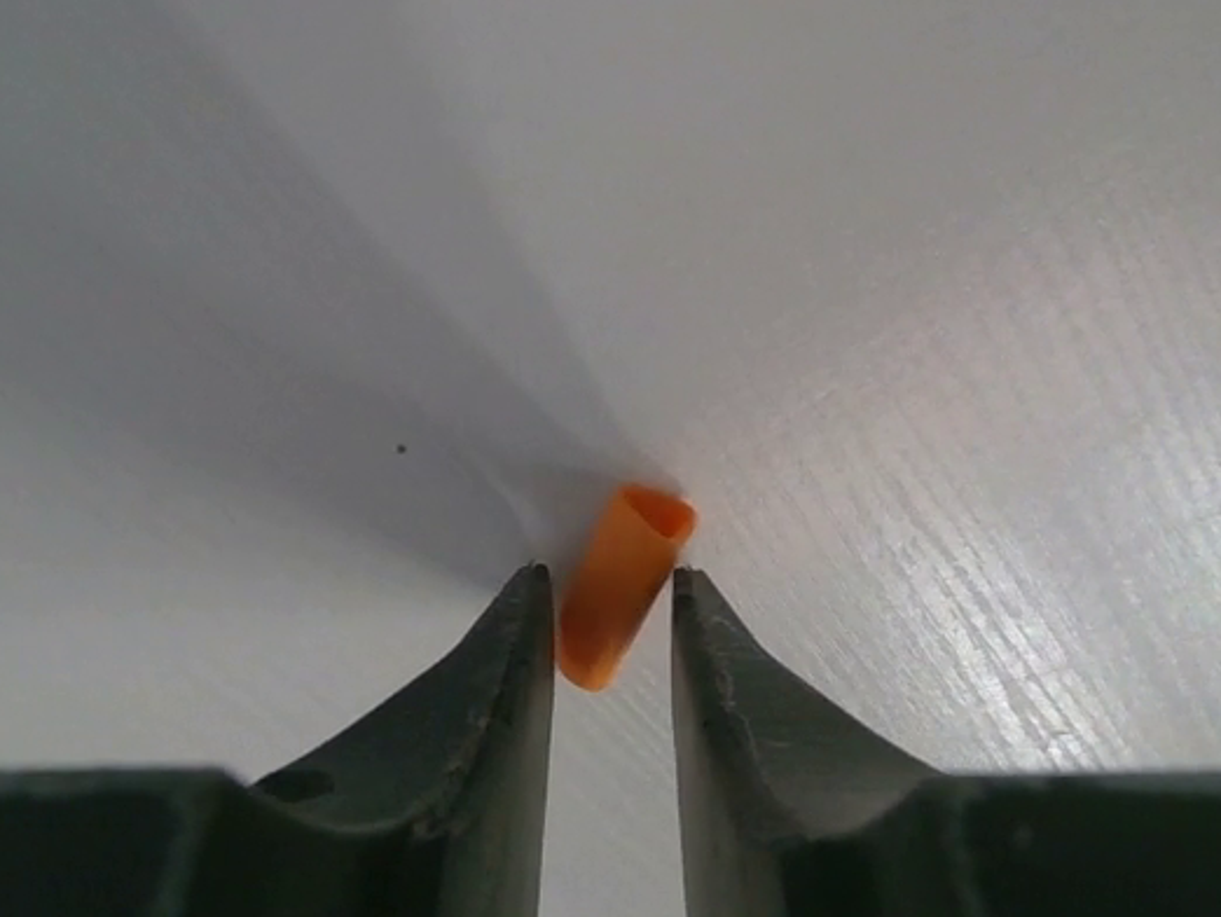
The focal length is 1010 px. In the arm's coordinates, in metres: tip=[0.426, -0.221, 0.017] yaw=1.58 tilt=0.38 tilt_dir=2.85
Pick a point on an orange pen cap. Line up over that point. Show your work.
Orange pen cap: pixel (628, 560)
Spot straight below the gripper: (612, 581)
Offset right in the image: about 0.001 m
Offset up in the image: about 0.006 m
Image right, in the arm's axes = (cos(yaw), sin(yaw)) = (cos(1.58), sin(1.58)) = (-0.009, 1.000)
Image up, in the arm's axes = (-sin(yaw), cos(yaw)) = (-1.000, -0.009)
Move = offset right * image right + offset up * image up = 0.001 * (-0.009, 1.000) + 0.006 * (-1.000, -0.009) = (-0.006, 0.001) m
New position = tip + move = (0.426, -0.221) + (-0.006, 0.001) = (0.420, -0.220) m
Length of the move = sqrt((-0.006)^2 + 0.001^2) = 0.006 m
Lined up before moving (within 0.02 m)? 0.006 < 0.02, so yes
